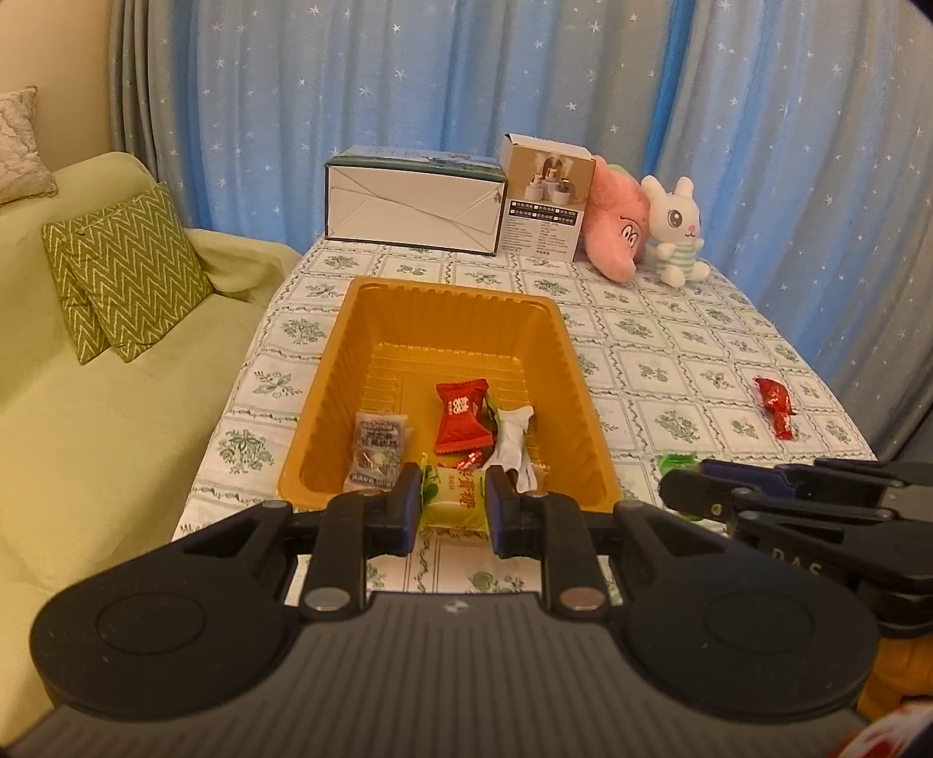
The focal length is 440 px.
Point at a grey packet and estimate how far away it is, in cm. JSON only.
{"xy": [376, 449], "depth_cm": 32.0}
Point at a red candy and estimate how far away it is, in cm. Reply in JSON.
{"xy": [776, 406], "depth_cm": 42.9}
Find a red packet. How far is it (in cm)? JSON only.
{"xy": [461, 420], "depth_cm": 35.1}
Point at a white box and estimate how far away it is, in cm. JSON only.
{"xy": [414, 204], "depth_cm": 62.0}
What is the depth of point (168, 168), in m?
1.03
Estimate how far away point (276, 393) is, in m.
0.38
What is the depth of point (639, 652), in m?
0.05
